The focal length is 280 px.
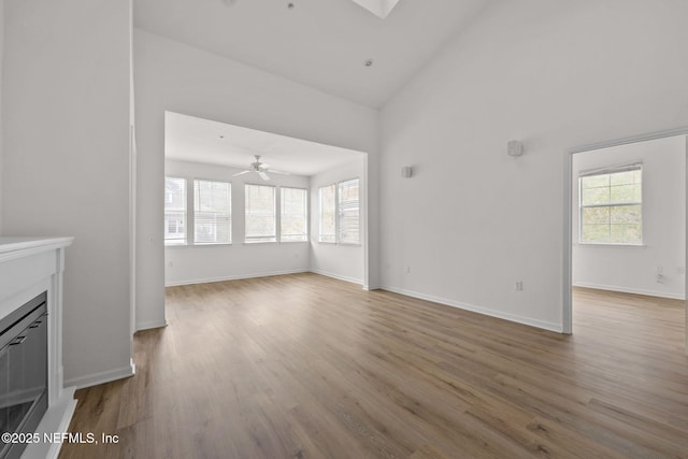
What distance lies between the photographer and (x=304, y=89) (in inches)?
178

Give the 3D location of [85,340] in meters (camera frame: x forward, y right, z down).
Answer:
(2.09, -1.93, 0.82)

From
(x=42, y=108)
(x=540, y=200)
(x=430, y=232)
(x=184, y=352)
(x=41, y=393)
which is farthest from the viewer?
(x=430, y=232)

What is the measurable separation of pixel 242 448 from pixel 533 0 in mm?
5308

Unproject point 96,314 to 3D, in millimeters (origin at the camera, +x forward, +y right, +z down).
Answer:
(2125, -1873, 642)

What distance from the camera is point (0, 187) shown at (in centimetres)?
184

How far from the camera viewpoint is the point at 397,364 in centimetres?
245

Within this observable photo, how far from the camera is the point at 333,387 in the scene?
2.10 metres

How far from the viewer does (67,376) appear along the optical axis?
2029mm

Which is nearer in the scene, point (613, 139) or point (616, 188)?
point (613, 139)

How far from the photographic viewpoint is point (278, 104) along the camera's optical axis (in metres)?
4.25

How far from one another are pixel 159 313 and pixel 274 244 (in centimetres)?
396

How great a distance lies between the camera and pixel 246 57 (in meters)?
3.87

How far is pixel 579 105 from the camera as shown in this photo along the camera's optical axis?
3.10m

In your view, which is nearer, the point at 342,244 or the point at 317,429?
the point at 317,429

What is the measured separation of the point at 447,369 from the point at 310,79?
4346 mm

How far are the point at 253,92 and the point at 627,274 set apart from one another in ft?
23.0

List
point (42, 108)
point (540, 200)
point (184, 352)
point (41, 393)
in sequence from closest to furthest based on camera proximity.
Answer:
1. point (41, 393)
2. point (42, 108)
3. point (184, 352)
4. point (540, 200)

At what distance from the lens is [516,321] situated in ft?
11.7

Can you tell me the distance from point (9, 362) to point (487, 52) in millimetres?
5339

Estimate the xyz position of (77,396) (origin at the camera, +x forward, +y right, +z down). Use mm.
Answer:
(1982, -1876, 1175)

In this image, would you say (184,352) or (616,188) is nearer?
(184,352)

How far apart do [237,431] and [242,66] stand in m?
4.23
